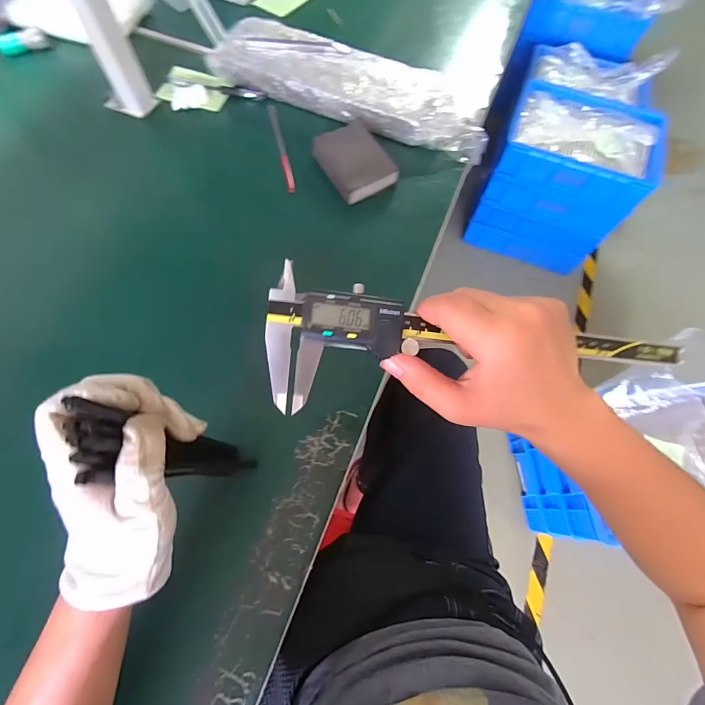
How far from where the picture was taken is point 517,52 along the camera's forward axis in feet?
4.225

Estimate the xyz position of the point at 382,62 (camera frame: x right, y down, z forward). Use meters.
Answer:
(0.040, -0.387, 0.498)

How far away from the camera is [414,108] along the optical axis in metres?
0.465

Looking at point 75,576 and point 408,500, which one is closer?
point 75,576

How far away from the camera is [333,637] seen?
0.340m

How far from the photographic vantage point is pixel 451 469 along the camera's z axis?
523 mm

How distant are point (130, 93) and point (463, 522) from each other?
27.58 inches

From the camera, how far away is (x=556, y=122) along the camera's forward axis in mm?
962

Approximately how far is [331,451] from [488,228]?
3.546 ft

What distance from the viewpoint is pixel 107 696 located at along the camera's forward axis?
9.23 inches

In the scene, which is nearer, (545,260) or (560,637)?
(560,637)

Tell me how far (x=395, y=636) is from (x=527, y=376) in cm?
27.4

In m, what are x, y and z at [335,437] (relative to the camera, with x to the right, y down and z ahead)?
(-0.017, 0.081, 0.357)

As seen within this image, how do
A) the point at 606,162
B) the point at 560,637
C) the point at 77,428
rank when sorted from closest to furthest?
the point at 77,428
the point at 560,637
the point at 606,162

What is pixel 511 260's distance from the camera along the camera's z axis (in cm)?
132.5

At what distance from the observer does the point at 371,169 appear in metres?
0.440

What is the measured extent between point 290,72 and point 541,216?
88.4 centimetres

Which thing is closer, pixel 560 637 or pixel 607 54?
pixel 560 637

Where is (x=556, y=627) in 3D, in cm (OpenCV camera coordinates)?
(45.6, 61.5, 84.6)

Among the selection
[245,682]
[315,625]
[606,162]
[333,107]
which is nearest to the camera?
[245,682]

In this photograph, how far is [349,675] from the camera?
312 mm

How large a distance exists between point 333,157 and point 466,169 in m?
0.173

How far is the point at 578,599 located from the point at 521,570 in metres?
0.165
